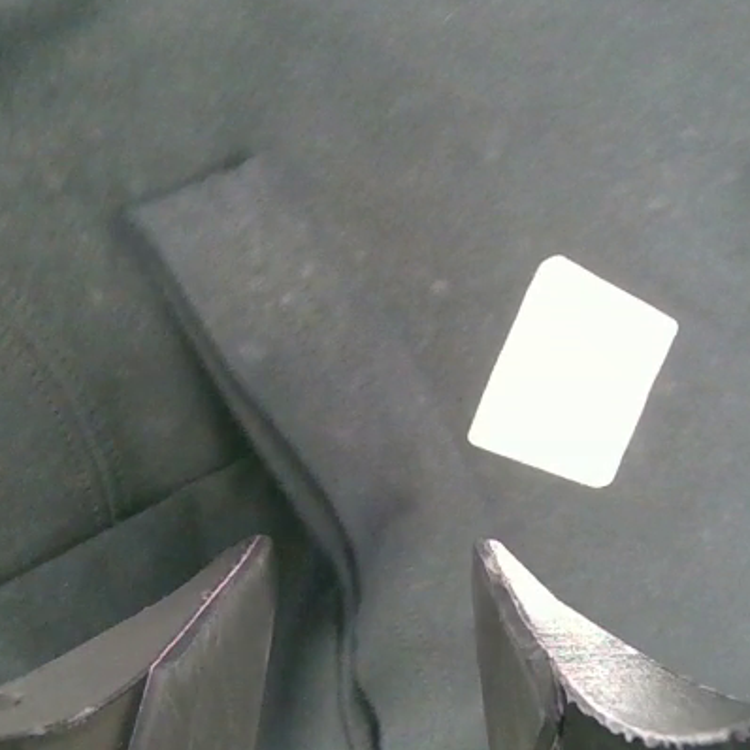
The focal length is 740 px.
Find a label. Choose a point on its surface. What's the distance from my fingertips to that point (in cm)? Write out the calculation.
Where the fingertips would meet: at (371, 553), depth ≈ 14.8 cm
Label: at (585, 349), depth ≈ 18.9 cm
Ahead = object depth − fingertip depth = 18.9 − 14.8 = 4.1 cm
Right of the fingertips ≈ 5.3 cm
Down from the fingertips ≈ -4.6 cm
Total distance = √(ahead² + right² + down²) = √(4.1² + 5.3² + (-4.6)²) = 8.1 cm
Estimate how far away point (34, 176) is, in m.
0.13
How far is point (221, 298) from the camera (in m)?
0.14
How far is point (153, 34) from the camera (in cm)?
12.8
